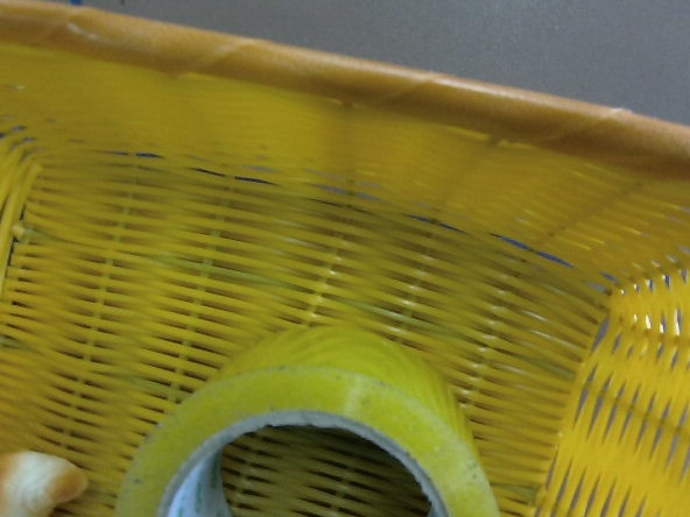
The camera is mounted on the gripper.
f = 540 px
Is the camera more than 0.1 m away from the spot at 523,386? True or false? true
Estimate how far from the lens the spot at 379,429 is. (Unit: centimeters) 13.9
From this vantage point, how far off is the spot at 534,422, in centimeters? 18.7
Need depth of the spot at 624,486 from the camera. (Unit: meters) 0.163
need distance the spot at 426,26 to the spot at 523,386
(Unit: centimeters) 13.3
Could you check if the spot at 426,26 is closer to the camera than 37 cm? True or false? true
